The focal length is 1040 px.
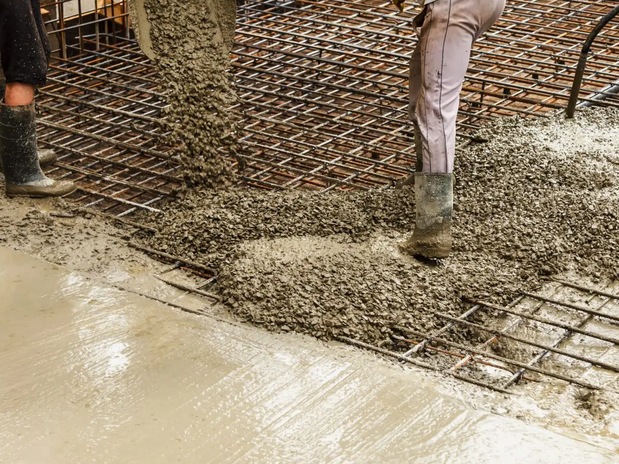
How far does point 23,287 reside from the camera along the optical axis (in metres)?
3.43

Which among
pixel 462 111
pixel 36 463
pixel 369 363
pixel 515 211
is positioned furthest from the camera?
pixel 462 111

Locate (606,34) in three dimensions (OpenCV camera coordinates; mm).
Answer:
(1818, -1212, 6444)

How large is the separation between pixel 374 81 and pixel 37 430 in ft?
10.9

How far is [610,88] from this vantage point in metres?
5.40

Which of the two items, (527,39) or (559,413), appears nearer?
(559,413)

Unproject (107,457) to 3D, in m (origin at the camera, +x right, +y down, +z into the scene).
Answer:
(-0.49, 0.55, 2.54)

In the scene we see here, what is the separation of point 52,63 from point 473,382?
12.0ft

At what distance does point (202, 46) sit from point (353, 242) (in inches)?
41.9

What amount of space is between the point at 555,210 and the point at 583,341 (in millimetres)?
832

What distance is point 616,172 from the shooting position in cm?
425

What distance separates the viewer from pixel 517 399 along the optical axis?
9.21ft

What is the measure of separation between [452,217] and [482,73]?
6.12 feet

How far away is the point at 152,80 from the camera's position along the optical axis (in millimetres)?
5457

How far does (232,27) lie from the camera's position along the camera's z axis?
4266 mm

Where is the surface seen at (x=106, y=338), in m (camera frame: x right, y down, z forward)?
(-0.61, 0.32, 3.11)

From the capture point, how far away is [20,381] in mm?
2870

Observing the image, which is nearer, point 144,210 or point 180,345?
point 180,345

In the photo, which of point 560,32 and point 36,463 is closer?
point 36,463

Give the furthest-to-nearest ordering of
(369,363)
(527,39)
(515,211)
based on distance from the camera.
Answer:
(527,39) → (515,211) → (369,363)

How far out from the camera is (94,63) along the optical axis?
5791mm

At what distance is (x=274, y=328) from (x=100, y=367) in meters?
0.54

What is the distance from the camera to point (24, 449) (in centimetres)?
257
